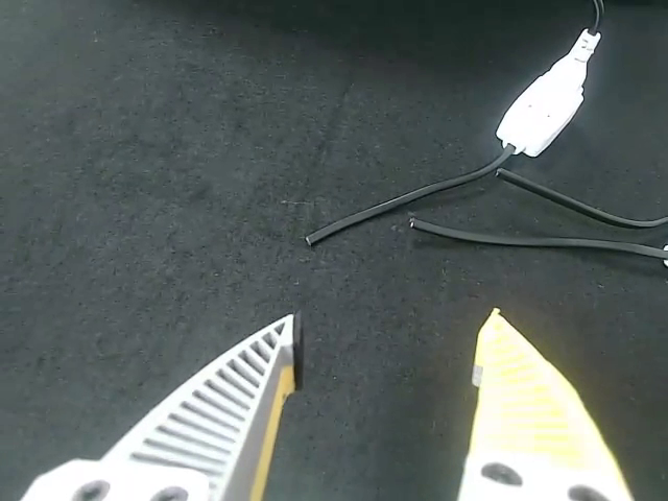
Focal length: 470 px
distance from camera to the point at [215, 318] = 215mm
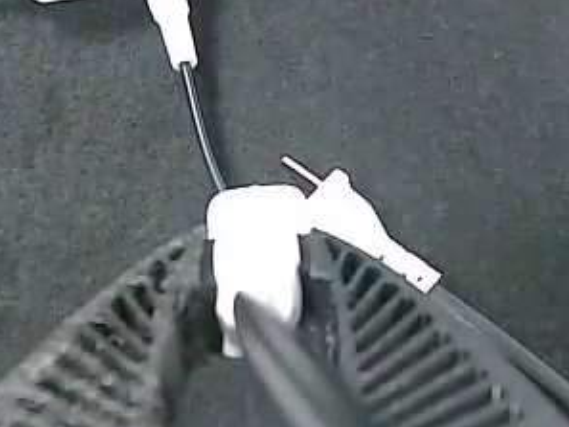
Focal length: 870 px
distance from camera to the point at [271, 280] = 124mm
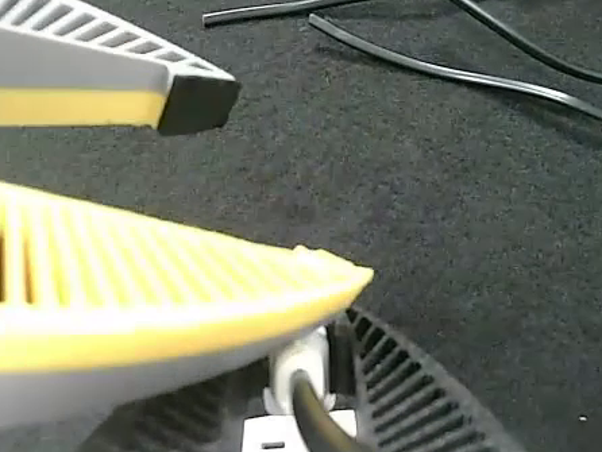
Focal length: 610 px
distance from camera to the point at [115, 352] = 70mm
